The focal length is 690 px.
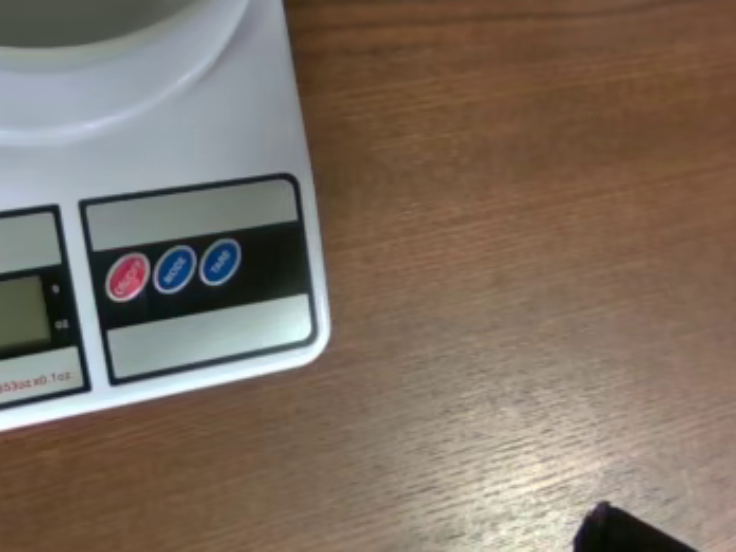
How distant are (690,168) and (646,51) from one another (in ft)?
0.17

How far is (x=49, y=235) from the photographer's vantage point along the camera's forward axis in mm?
187

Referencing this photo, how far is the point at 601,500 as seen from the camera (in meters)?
0.29

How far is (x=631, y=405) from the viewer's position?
298 mm

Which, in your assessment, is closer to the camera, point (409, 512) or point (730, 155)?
point (409, 512)

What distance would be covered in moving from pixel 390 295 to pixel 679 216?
140 millimetres

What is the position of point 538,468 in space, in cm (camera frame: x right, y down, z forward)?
(6.5, 7.5, 27.7)

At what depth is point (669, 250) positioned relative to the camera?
0.31 m

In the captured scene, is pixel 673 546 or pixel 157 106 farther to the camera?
pixel 157 106

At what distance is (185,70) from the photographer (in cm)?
18.9

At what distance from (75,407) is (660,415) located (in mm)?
235

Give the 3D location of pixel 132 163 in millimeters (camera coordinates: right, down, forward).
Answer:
(-70, -33, 196)

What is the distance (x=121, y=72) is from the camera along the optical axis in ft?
0.58

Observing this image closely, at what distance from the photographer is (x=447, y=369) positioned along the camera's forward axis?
0.26 metres

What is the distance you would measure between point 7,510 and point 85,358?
0.182 feet

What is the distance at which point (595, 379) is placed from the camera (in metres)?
0.29

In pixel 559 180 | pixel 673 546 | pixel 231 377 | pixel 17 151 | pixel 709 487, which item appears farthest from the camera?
pixel 709 487

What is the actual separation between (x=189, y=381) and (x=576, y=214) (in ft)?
0.56

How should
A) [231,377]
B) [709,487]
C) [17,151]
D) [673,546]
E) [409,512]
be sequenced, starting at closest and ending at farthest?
1. [673,546]
2. [17,151]
3. [231,377]
4. [409,512]
5. [709,487]

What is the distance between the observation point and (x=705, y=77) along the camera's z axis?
32.5 centimetres

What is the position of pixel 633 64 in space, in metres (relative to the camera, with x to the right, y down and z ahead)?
(0.109, -0.088, 0.309)

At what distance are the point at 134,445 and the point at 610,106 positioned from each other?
231mm
